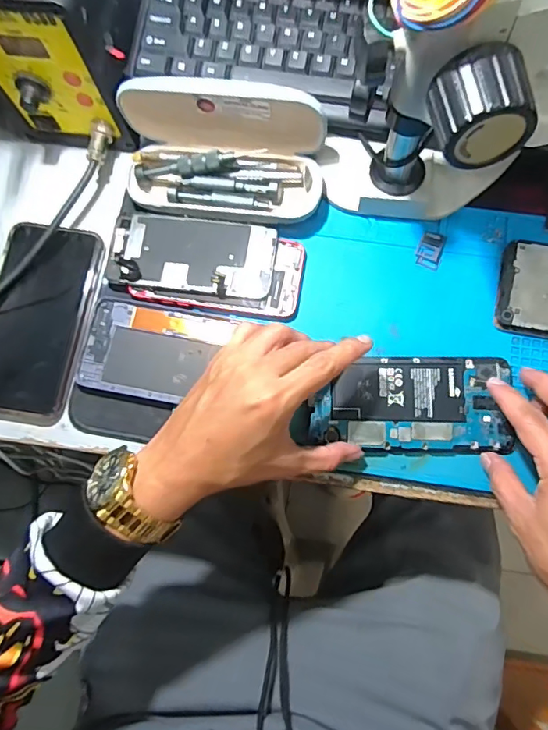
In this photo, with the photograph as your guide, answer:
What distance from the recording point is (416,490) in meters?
0.375

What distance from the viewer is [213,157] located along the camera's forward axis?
1.359 feet

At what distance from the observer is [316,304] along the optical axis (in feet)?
1.352

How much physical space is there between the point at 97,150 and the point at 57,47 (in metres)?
0.077

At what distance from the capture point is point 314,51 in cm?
40.4

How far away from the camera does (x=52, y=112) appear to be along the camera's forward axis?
43.5 cm

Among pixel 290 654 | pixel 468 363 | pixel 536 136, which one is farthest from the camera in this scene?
pixel 290 654

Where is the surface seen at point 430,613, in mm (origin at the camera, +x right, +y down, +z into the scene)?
(142, 225, 437)

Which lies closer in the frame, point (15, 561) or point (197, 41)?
point (15, 561)

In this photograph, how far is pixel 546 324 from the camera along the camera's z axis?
37.9 cm

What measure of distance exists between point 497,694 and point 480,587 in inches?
3.90

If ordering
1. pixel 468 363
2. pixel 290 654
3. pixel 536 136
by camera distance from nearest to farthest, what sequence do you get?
pixel 536 136, pixel 468 363, pixel 290 654

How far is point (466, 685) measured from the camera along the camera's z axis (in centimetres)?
41.7

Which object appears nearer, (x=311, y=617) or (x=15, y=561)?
(x=15, y=561)

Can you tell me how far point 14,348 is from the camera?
45.4cm

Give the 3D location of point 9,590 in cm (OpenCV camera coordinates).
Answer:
(-16.9, 14.6, 33.0)

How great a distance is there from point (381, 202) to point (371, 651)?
0.383 metres

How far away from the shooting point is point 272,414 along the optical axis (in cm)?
31.1

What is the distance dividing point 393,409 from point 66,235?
0.305 metres

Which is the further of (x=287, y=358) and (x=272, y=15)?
(x=272, y=15)

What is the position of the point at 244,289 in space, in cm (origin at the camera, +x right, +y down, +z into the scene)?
(-2.3, -6.0, 41.0)

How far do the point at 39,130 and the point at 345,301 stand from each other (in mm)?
306

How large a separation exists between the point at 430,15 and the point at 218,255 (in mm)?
225
